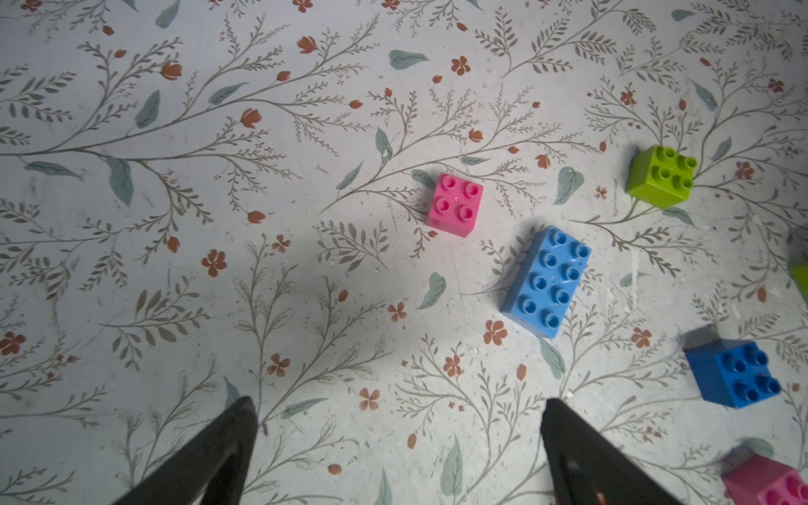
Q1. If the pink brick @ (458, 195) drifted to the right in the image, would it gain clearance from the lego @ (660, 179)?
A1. no

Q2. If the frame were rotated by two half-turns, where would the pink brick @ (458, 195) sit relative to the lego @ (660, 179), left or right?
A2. left

